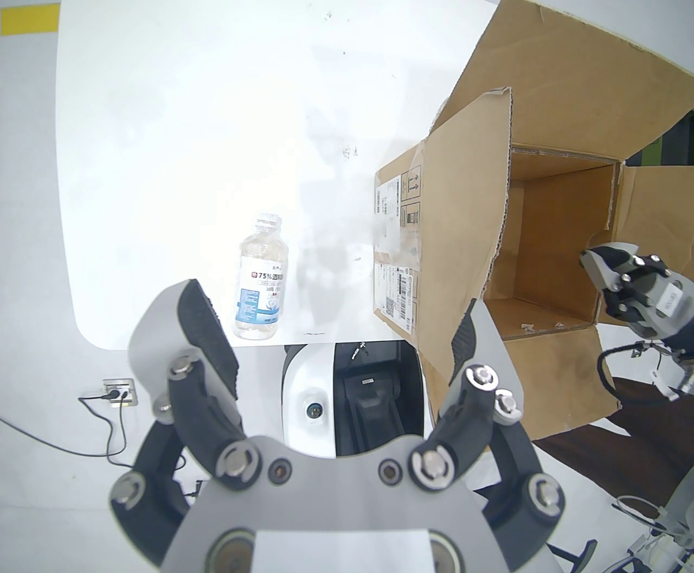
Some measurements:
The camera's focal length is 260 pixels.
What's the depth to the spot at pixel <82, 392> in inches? Approximately 36.4 in.
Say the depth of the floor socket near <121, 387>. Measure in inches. Approximately 37.6 in.
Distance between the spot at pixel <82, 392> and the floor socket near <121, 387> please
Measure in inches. Approximately 5.8 in.
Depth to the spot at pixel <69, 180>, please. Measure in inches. Approximately 12.9 in.
